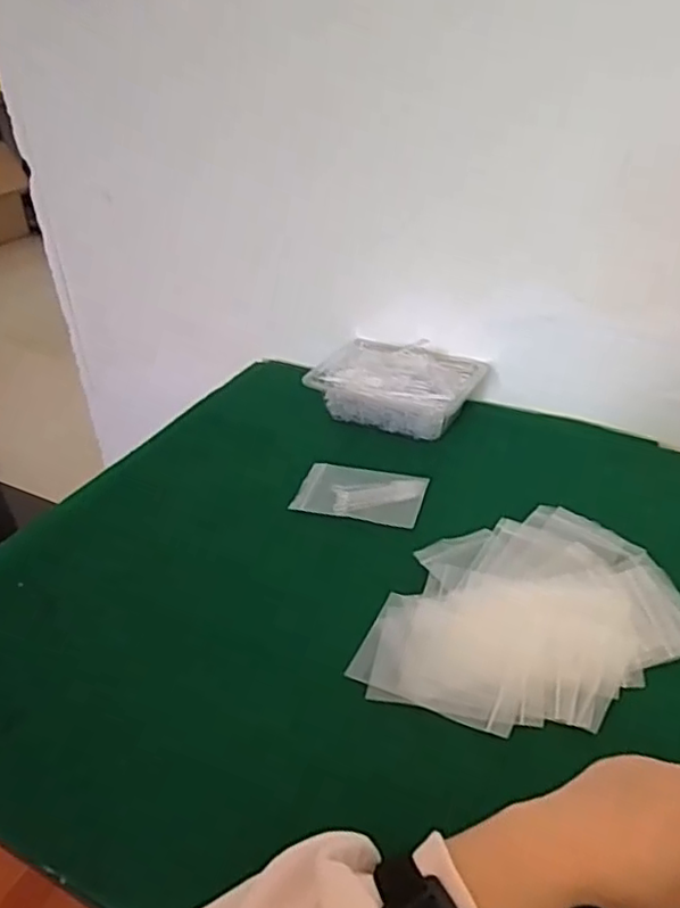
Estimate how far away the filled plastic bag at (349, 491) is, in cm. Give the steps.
Edges: (300, 485), (421, 505)
Actual size ≈ 11.9 cm
Apparent size = √((421 − 300)² + (505 − 485)²) = 123 px
Focal length ≈ 720 px
Distance = focal length × actual size ÷ apparent size = 720 × 11.9 ÷ 123 = 69.7 cm
